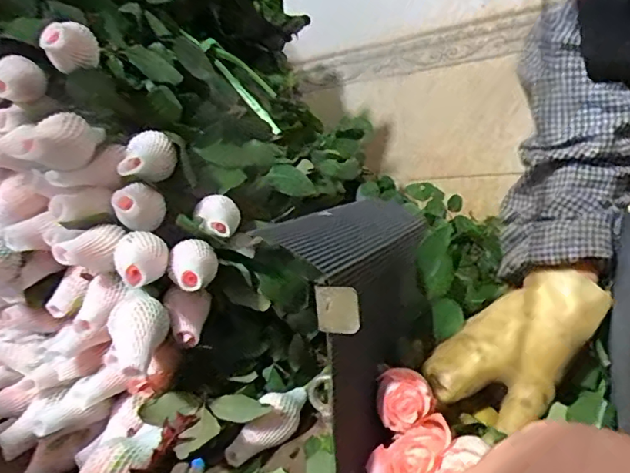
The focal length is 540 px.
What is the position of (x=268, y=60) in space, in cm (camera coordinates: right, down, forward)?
(-8.0, -30.4, 93.8)

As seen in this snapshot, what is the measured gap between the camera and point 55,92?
42.4cm

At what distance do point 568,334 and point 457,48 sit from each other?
1.043 metres

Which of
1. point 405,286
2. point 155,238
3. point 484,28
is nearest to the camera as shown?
point 155,238

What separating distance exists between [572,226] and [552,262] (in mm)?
29

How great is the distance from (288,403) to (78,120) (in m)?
0.259

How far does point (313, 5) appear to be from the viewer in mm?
999

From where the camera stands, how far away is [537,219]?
15.92 inches

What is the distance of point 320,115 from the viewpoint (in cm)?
150.7

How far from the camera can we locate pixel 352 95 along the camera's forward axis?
1478 mm

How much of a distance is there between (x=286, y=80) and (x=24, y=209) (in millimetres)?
529

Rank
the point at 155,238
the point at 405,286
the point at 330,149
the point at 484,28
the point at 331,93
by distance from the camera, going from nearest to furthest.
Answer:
the point at 155,238 → the point at 405,286 → the point at 330,149 → the point at 484,28 → the point at 331,93

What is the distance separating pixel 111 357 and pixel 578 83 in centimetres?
39.8

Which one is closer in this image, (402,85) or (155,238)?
(155,238)

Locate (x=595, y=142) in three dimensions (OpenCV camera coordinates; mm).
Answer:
(201, -67, 389)

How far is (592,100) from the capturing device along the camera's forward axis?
0.395m

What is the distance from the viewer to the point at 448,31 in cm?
129.1

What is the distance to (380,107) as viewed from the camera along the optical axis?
141.7 centimetres

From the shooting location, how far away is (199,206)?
418 millimetres

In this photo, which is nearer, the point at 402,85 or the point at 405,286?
the point at 405,286

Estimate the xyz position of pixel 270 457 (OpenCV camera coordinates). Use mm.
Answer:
(-33, 164, 403)

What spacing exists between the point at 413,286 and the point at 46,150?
28.1 centimetres
